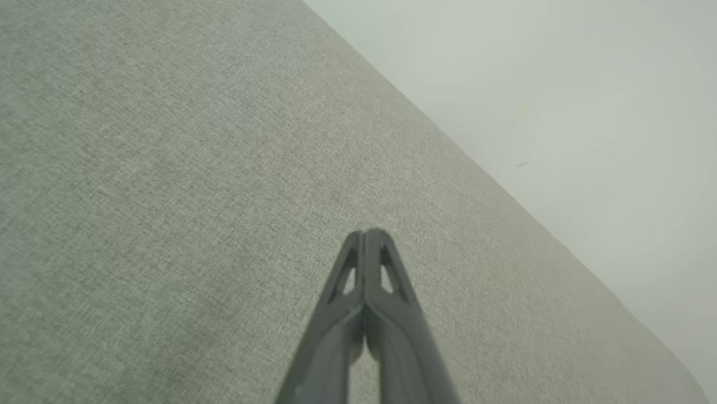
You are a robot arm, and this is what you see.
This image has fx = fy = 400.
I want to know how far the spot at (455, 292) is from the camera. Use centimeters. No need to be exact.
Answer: 26 cm
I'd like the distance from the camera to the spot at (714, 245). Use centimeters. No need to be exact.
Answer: 66 cm
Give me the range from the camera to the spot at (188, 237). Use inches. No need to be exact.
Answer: 7 in
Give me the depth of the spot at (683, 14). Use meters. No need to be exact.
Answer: 0.51 m
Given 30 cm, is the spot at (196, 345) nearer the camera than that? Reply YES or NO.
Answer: YES
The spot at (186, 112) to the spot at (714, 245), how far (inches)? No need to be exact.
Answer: 33 in
